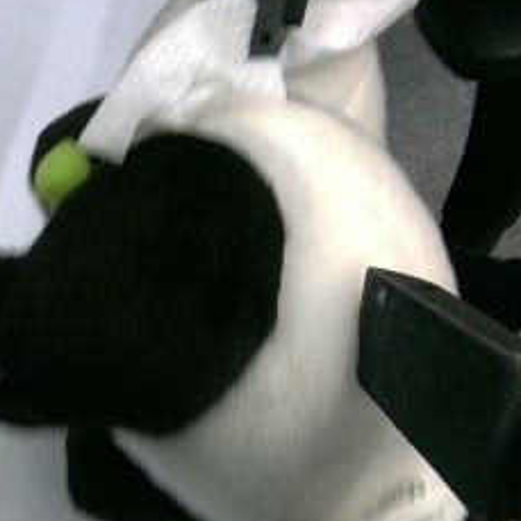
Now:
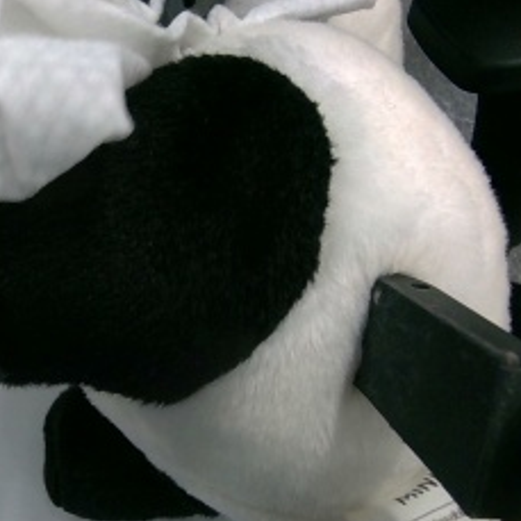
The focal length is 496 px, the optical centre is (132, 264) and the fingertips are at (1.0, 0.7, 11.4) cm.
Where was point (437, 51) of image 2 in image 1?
[442, 41]
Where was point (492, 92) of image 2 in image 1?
[491, 79]
